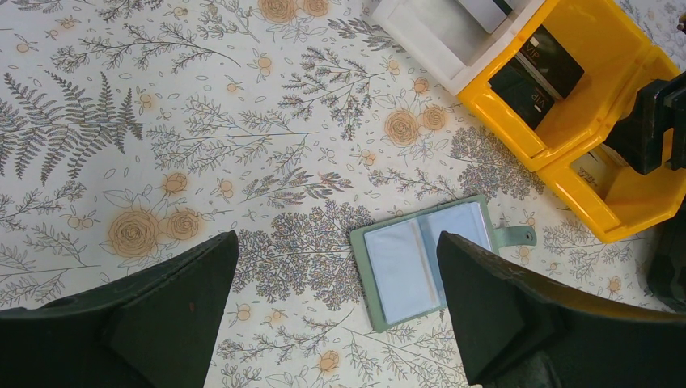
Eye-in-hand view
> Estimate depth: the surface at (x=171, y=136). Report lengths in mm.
321 mm from the camera.
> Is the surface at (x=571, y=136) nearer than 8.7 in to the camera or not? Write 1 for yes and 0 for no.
0
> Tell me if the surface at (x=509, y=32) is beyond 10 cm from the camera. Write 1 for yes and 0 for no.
1
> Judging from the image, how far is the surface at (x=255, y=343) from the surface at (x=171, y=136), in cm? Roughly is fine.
Roughly 21 cm.
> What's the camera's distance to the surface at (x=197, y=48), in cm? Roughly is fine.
Somewhere near 34 cm.
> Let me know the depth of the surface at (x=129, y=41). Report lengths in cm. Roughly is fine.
About 32 cm from the camera.
